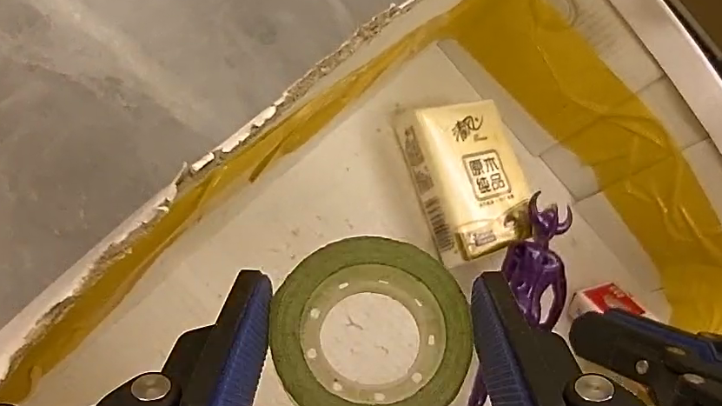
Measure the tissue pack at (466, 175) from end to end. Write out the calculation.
True size ≈ 7.2 cm
Edges: (439, 105), (495, 250)
Size in the image = √((495 - 439)² + (250 - 105)²) = 155 px
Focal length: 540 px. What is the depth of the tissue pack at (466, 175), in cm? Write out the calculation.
Depth = focal length · true size / size in the image = 540 · 7.2 / 155 = 25.1 cm
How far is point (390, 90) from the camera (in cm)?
27.3
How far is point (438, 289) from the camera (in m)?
0.120
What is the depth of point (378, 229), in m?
0.240
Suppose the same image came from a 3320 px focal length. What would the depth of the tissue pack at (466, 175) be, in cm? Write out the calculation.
Depth = focal length · true size / size in the image = 3320 · 7.2 / 155 = 154.2 cm
